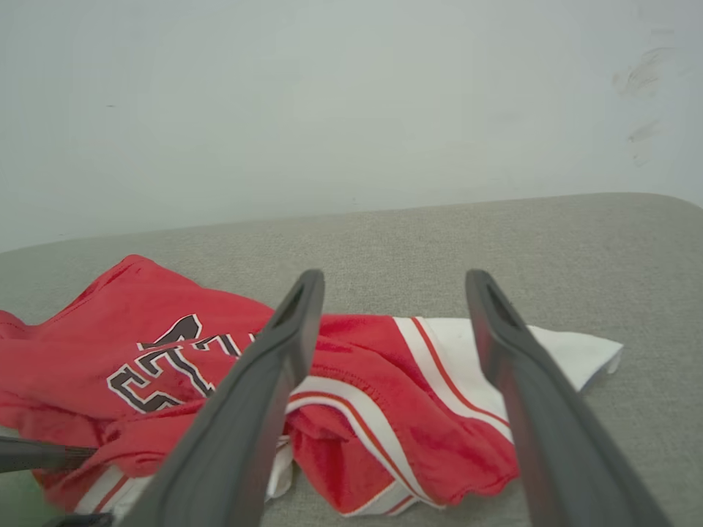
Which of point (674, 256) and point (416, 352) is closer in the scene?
point (416, 352)

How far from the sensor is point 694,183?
53.9 cm

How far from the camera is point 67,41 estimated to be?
1.889ft

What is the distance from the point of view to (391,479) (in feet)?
0.586

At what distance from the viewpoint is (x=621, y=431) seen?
192mm

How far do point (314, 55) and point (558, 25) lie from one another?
351 millimetres

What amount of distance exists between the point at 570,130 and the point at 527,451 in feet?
2.015

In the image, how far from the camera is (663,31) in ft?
1.428

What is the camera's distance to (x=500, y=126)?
545 mm

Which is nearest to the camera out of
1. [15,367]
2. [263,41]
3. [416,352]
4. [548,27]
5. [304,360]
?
[304,360]

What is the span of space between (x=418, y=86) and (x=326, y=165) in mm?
198

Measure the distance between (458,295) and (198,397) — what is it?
208mm

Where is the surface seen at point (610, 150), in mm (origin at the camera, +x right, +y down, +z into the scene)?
(424, -187, 535)

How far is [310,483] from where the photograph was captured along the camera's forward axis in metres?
0.208

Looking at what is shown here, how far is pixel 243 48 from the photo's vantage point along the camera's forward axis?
544 mm

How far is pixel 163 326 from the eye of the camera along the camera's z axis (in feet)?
1.047

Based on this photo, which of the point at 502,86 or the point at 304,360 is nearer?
the point at 304,360

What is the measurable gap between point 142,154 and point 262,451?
28.69 inches

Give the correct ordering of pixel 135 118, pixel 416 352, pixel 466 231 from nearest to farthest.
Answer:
pixel 416 352 → pixel 466 231 → pixel 135 118

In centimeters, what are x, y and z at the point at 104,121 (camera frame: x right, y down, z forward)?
(-42.0, -24.2, 64.1)

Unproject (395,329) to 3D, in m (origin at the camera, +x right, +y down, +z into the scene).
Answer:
(0.029, 0.044, 0.236)

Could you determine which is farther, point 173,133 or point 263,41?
point 173,133
